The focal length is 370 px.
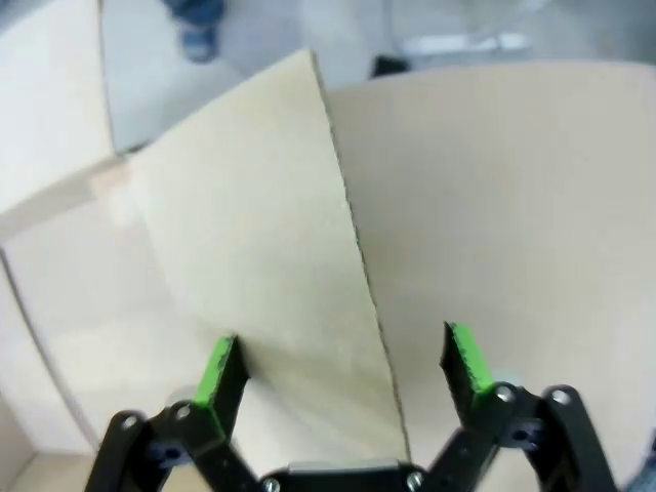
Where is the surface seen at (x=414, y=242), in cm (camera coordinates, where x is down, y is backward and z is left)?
(-0.8, -27.7, -6.5)

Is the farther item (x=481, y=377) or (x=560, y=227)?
(x=560, y=227)

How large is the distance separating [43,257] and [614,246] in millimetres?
528

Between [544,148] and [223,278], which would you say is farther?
[544,148]

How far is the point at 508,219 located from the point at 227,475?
273mm

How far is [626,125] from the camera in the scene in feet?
0.854

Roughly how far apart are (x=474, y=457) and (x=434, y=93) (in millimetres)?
251

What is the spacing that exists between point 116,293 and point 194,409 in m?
0.217

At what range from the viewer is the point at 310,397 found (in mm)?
136

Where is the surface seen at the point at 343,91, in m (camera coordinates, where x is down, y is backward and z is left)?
(-0.117, -0.253, -0.011)

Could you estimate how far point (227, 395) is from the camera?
0.120 metres

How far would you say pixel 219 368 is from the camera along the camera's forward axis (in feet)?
0.404

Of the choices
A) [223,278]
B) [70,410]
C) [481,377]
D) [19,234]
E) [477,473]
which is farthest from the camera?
[70,410]

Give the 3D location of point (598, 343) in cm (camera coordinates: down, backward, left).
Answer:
(9.3, -30.3, -27.5)

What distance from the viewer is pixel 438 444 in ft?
1.055

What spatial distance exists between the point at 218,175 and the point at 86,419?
34.5cm

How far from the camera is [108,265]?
0.268 meters

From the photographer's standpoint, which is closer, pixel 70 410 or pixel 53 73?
pixel 53 73

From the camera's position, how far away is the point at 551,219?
0.276 meters

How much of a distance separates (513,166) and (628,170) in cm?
14.2

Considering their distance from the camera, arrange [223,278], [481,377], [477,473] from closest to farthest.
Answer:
[477,473], [481,377], [223,278]

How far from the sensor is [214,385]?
0.377 ft

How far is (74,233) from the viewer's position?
261 millimetres
